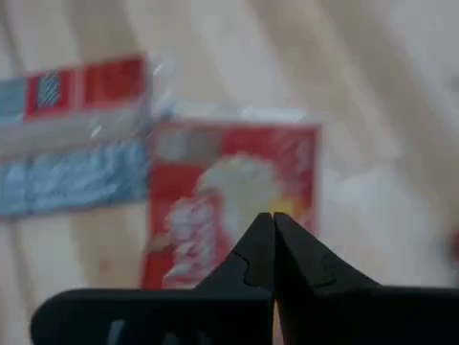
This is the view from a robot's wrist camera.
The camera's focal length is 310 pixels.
need to line the fingers up with the popcorn bag at x=233, y=171, which way, left or right?
A: left
B: right
A: left
Given the gripper's current pointing direction, how far ahead of the fingertips is the popcorn bag at x=233, y=171?
A: 16.8 centimeters
B: 9.9 centimeters
B: 9.9 centimeters
